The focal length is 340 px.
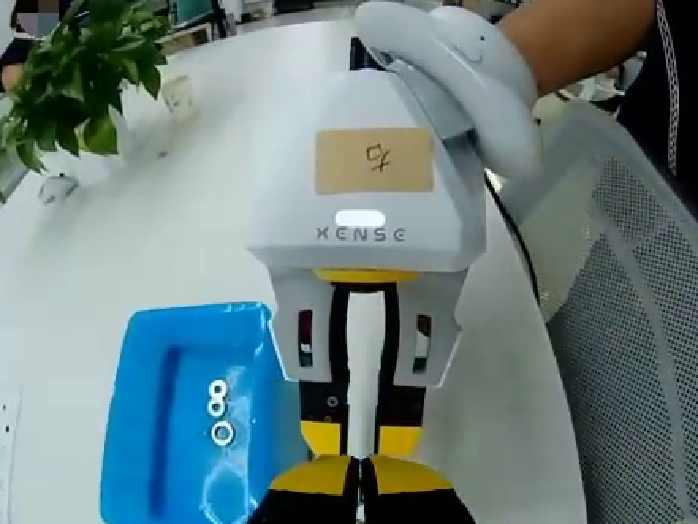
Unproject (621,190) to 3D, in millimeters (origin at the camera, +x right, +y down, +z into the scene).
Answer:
(246, -76, 227)

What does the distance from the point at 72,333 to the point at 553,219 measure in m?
0.55

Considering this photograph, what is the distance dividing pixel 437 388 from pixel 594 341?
0.16 metres

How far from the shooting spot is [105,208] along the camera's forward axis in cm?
42.1

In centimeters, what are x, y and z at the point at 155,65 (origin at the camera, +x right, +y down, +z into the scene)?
(-33.7, -35.9, 44.4)

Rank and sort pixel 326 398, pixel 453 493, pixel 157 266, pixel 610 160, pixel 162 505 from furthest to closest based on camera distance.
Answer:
pixel 157 266, pixel 610 160, pixel 162 505, pixel 326 398, pixel 453 493

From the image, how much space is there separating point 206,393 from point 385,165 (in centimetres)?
23.6

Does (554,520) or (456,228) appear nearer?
(456,228)

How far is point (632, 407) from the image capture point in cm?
18.3

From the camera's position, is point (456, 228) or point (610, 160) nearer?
point (456, 228)

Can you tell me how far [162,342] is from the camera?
24.8 cm

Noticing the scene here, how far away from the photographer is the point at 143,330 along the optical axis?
22.7cm

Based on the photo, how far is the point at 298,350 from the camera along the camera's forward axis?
14.9 centimetres

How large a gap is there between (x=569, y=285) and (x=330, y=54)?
2.709ft

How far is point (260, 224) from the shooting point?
0.08 metres

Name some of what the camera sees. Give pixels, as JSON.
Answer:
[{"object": "mesh chair", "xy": [652, 368]}]

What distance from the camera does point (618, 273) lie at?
0.23 m

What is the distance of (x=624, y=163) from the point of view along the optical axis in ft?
0.72
